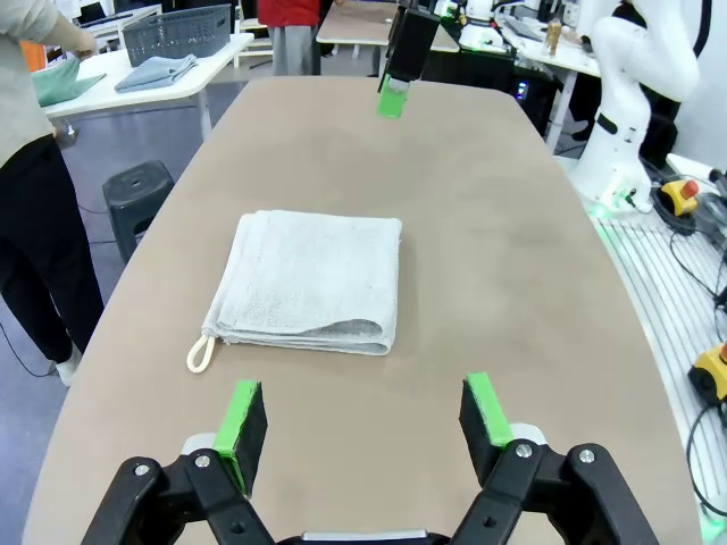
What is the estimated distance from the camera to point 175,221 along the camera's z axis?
48.4cm

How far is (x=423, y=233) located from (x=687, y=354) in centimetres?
51.8

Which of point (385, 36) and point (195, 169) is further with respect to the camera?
point (385, 36)

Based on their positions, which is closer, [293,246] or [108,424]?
[108,424]

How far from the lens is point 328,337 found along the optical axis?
0.370 meters

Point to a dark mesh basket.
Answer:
(176,28)

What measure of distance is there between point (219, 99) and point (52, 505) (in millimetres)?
3141

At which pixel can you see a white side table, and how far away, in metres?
(214,67), 0.947 metres

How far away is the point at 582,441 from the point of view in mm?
306

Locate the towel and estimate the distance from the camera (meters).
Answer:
(312, 278), 0.423 meters

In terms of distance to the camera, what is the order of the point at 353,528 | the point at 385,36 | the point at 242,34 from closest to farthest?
the point at 353,528 → the point at 242,34 → the point at 385,36

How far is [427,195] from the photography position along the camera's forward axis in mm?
539

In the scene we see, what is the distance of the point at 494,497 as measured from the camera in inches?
3.23

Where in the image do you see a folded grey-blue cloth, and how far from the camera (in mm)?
(153,70), 817 mm

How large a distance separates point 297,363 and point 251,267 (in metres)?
0.128

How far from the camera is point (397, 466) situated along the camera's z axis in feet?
0.969

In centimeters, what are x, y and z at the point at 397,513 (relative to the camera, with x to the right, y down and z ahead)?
(2.6, 17.2, 26.9)

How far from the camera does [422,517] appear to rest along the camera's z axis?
0.268 metres

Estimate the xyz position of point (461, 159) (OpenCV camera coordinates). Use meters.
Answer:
(0.156, -0.188, 0.613)

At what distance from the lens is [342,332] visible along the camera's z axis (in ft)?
1.241

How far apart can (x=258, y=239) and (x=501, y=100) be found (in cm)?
65.7
